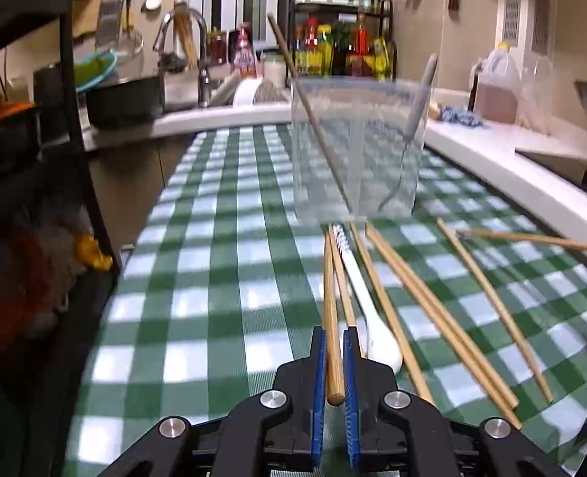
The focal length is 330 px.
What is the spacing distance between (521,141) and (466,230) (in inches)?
16.87

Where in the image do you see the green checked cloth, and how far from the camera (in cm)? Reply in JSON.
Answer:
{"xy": [209, 281], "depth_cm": 27.6}

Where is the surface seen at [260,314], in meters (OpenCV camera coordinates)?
(-0.025, 0.057, 0.241)

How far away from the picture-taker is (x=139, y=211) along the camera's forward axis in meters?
0.849

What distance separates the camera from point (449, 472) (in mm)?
45

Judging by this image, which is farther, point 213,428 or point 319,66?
point 319,66

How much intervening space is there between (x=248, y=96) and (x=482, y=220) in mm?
737

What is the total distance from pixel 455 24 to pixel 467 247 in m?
0.876

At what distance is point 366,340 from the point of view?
21.0cm

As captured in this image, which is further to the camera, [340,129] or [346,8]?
[346,8]

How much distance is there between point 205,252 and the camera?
1.032 ft

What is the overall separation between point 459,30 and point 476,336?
1000 millimetres

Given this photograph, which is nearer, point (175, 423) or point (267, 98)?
point (175, 423)

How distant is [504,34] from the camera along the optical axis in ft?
2.427

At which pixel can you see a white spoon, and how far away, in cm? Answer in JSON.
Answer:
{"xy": [370, 307], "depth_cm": 22.9}

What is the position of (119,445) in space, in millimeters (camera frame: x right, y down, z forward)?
(-109, 118, 144)

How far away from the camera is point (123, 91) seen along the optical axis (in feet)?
2.033

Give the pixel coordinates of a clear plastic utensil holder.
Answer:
(360, 149)

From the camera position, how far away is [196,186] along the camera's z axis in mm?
469

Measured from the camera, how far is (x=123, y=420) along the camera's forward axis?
0.523 ft

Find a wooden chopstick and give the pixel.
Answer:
(331,302)
